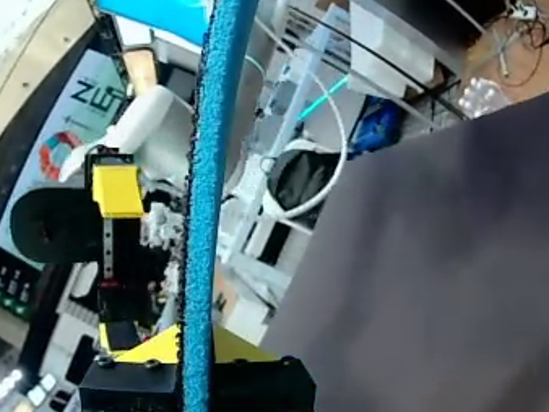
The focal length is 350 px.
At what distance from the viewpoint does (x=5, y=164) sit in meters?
4.445

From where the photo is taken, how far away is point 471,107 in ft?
4.257

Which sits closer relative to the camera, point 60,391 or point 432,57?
point 432,57

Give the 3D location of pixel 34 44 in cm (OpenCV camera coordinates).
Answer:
(-370.1, -264.3, 406.1)

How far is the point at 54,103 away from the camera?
5.075 metres

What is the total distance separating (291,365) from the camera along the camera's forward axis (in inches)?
3.35

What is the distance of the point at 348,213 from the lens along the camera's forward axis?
0.854 m

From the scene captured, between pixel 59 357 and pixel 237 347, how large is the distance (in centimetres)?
669.9

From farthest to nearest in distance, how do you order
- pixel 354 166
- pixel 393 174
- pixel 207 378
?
pixel 354 166 → pixel 393 174 → pixel 207 378

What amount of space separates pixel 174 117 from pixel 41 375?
6785mm

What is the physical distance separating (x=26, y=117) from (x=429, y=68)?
5.804 m

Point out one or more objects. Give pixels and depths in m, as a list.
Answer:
- insole [210, 203]: 0.067 m

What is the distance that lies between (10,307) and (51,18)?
5221 mm

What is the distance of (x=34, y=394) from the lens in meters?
4.567

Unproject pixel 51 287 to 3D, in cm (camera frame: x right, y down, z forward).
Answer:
(-384.8, 151.5, 499.9)

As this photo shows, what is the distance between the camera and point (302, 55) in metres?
2.189

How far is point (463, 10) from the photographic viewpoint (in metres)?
1.360

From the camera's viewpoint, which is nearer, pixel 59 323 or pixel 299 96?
pixel 299 96
